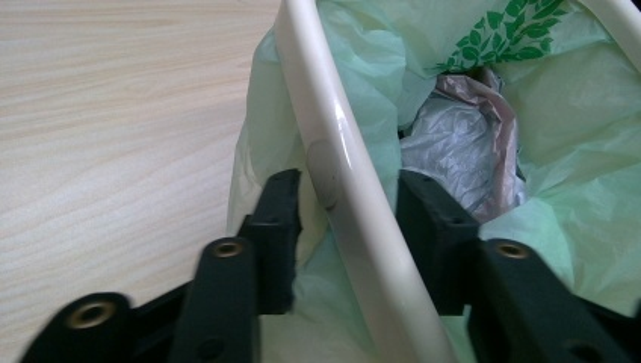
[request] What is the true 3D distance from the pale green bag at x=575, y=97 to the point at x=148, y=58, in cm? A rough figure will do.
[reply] 27
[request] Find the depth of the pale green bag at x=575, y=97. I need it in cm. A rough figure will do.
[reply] 16
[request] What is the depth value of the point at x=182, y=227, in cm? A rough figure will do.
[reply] 20
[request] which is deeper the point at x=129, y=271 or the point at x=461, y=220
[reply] point at x=129, y=271
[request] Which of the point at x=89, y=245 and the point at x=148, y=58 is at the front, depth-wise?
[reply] point at x=89, y=245
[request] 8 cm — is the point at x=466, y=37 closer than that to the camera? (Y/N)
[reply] N.
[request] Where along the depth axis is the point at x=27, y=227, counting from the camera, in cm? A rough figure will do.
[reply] 18
